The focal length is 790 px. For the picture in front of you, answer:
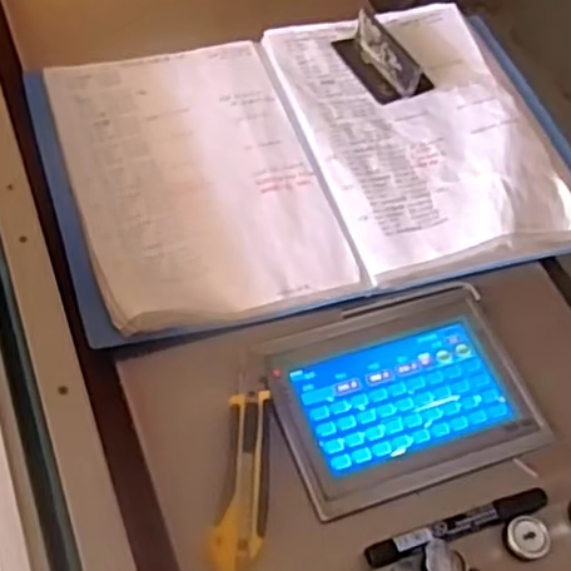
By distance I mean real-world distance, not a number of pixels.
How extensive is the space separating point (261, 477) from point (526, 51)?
1.74 meters

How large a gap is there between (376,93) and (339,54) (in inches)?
2.19

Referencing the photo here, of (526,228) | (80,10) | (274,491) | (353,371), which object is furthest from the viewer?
(80,10)

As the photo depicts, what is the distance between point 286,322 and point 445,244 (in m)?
0.15

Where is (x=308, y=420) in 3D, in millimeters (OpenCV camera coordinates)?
(17, 101, 593)

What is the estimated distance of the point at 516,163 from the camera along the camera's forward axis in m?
0.72

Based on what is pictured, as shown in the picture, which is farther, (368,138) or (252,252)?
(368,138)

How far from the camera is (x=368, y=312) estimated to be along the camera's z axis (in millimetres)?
653

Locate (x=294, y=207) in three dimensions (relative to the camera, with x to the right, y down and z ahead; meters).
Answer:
(0.007, -0.067, 0.685)

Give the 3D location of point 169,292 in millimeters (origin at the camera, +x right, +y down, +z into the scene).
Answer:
(-91, 5, 616)

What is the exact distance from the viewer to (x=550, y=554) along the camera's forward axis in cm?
56.6

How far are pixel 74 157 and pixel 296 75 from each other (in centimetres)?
22.9

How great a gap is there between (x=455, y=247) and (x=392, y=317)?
0.08 meters

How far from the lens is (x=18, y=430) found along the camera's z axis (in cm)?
48.0

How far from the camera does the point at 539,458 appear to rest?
60.2 centimetres

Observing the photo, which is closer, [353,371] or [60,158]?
[353,371]

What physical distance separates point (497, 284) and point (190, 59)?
0.35 meters

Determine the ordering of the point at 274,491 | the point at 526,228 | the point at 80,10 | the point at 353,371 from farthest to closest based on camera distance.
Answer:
the point at 80,10 > the point at 526,228 > the point at 353,371 > the point at 274,491

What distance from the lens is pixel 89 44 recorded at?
0.80 m

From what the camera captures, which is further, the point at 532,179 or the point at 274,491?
the point at 532,179

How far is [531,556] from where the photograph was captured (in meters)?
0.56

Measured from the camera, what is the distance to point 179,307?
604 mm

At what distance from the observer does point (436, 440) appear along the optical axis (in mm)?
601
